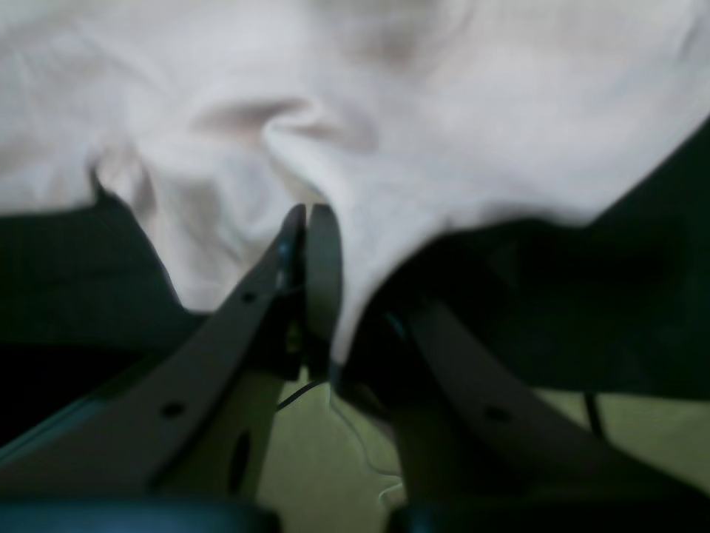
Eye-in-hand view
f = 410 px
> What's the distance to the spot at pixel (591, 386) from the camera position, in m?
Around 0.152 meters.
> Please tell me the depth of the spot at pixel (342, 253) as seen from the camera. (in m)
Maybe 0.092 meters.
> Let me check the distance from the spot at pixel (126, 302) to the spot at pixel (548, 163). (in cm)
Around 22.1 centimeters.
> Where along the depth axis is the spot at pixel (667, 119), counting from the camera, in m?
Maybe 0.113 meters.
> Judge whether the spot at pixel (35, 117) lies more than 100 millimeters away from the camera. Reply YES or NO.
YES
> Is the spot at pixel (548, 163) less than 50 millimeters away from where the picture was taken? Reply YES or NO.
NO
